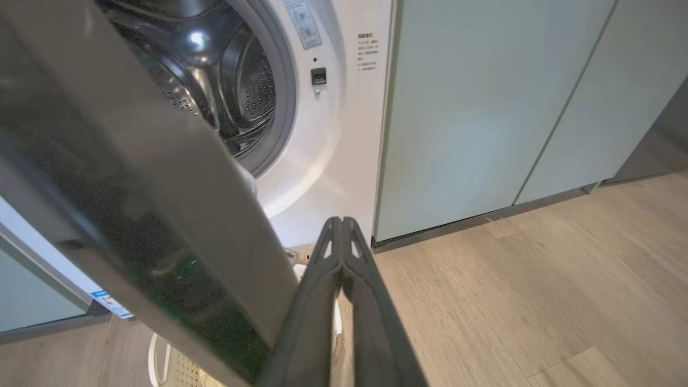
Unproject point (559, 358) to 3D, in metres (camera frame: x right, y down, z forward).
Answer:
(0.441, 0.345, 0.508)

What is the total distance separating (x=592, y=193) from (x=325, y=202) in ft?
3.223

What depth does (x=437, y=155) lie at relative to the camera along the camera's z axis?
0.515 m

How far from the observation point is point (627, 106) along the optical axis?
59.9 cm

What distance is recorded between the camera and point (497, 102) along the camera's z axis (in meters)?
0.473

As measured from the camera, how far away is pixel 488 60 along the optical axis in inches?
16.17

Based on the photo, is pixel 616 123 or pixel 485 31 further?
pixel 616 123

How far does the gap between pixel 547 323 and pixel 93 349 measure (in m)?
1.011

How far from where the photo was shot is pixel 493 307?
1.958ft

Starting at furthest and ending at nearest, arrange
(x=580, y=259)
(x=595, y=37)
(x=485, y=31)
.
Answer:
(x=580, y=259)
(x=595, y=37)
(x=485, y=31)

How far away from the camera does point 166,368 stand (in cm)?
40.5

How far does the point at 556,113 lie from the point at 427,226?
0.371 meters

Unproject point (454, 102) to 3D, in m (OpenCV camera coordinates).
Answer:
(0.190, -0.146, 0.445)

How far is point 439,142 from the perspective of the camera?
0.494 meters

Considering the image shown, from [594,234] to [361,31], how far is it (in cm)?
90.1

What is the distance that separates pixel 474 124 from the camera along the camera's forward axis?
0.490 metres

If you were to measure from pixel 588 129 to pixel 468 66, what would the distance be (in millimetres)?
445

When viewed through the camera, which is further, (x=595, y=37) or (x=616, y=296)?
(x=616, y=296)

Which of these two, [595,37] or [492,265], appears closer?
[595,37]

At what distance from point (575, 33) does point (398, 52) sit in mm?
341

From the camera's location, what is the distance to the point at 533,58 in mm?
433

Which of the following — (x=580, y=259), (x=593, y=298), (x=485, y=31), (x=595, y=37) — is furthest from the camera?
(x=580, y=259)

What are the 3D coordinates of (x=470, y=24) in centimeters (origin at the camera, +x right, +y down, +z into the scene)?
(18.1, -23.2, 36.5)
